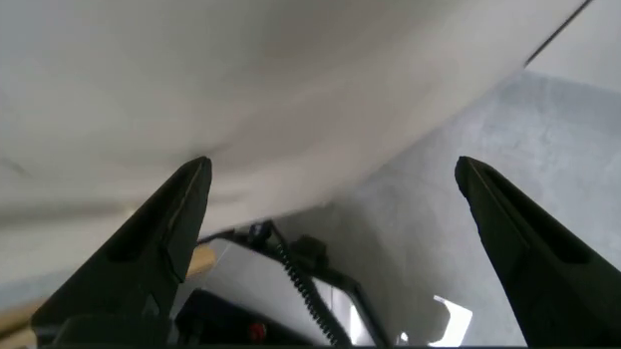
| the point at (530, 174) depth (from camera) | 626 millimeters |
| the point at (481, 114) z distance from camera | 649 millimeters |
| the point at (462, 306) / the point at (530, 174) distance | 295 millimeters |
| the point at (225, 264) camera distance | 524 millimeters |
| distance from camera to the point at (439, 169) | 673 millimeters |
